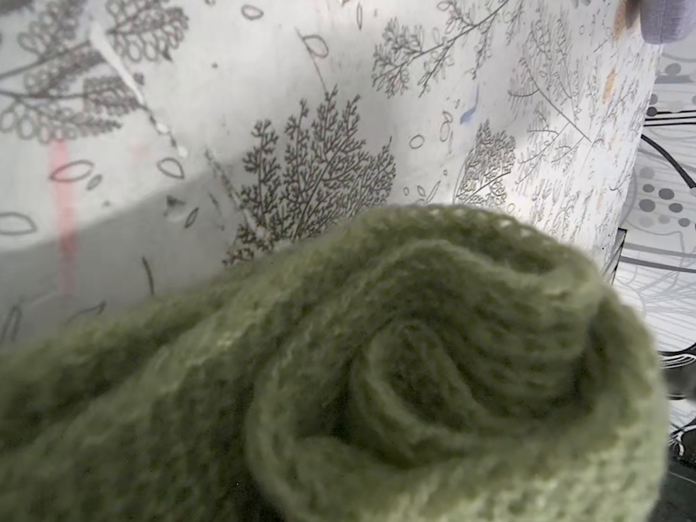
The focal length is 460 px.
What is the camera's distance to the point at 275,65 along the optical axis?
0.09 metres

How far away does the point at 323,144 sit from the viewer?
104 mm

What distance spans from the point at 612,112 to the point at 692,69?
0.23 meters

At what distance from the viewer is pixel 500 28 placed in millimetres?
158

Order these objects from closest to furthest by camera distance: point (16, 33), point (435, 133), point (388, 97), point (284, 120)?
point (16, 33)
point (284, 120)
point (388, 97)
point (435, 133)

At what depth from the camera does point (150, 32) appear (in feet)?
0.21

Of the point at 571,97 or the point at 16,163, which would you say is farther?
the point at 571,97

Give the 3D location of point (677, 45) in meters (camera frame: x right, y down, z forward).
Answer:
(0.327, -0.204, 0.482)

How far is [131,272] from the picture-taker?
2.94 inches

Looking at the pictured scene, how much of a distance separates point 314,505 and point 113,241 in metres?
0.05

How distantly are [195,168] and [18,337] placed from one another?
0.119 ft

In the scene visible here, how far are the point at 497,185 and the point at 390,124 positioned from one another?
9.4cm

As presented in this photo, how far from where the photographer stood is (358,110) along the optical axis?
0.360 ft

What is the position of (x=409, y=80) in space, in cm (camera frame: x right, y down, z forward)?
(1.6, -4.6, 12.3)

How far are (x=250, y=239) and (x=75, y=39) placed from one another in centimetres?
4.8

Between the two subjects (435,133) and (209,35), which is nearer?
(209,35)

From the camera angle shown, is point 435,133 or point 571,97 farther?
point 571,97

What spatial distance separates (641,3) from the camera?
0.928ft

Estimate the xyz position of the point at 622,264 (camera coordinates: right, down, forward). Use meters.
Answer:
(0.332, 0.001, 0.603)

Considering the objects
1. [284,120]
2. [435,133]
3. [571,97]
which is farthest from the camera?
[571,97]

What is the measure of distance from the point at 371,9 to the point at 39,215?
0.08 metres

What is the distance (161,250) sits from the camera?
7.8cm

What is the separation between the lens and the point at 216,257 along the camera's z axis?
8.9cm
